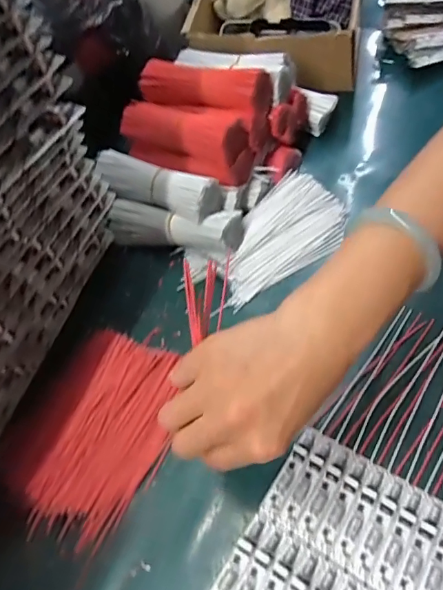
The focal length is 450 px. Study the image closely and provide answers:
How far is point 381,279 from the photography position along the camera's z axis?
0.861 feet

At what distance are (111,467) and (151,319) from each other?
0.465ft

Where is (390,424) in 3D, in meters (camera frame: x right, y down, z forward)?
(0.139, 0.106, 0.351)

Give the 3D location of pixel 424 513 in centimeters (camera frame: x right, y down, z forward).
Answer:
(14.6, 15.7, 30.3)

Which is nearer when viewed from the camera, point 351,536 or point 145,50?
point 351,536

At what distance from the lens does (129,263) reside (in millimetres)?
517

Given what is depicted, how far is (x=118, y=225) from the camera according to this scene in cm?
51.5

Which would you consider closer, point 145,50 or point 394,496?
point 394,496

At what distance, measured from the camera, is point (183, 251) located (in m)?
0.50

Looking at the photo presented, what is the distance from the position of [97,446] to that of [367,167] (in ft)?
1.31

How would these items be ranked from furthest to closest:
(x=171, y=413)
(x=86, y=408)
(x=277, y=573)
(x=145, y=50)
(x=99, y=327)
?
(x=145, y=50), (x=99, y=327), (x=86, y=408), (x=277, y=573), (x=171, y=413)

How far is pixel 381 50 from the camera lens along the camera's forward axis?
0.61m

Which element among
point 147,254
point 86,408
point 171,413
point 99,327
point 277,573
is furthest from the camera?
point 147,254

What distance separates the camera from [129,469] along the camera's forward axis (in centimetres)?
37.8

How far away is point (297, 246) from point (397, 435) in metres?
0.21

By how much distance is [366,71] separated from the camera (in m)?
0.63

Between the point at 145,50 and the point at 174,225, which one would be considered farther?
the point at 145,50

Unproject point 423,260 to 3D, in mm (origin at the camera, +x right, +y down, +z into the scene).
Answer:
(126, -21, 265)

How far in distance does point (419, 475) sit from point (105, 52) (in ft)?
1.94

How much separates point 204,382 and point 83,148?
25.0 cm

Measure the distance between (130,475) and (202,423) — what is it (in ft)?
0.49

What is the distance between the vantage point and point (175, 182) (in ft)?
1.56

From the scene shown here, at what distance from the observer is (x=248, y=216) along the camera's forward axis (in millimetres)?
488
